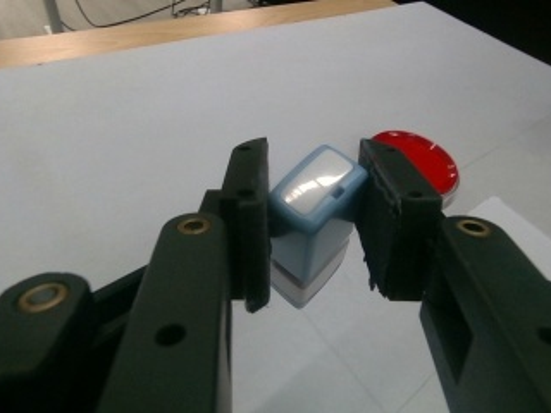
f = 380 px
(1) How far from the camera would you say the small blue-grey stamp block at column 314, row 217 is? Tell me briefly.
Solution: About 0.095m.
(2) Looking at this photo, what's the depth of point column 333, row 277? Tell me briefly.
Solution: Estimated at 0.228m.
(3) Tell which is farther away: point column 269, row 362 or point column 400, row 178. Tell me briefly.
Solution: Farther: point column 269, row 362
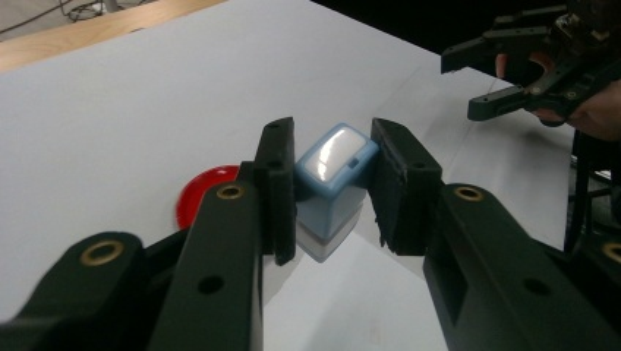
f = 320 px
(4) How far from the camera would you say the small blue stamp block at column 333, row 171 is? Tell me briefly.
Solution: About 0.097m.
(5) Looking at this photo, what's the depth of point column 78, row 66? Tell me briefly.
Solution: Estimated at 0.321m.
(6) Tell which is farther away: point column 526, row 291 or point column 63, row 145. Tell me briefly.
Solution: Farther: point column 63, row 145
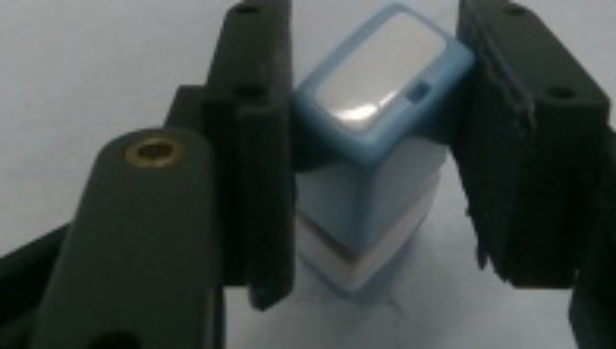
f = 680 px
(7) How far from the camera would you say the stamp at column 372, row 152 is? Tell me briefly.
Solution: About 0.094m.
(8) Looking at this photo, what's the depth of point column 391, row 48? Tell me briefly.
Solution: Estimated at 0.100m.
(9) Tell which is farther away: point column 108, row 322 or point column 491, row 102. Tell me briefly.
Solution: Farther: point column 491, row 102
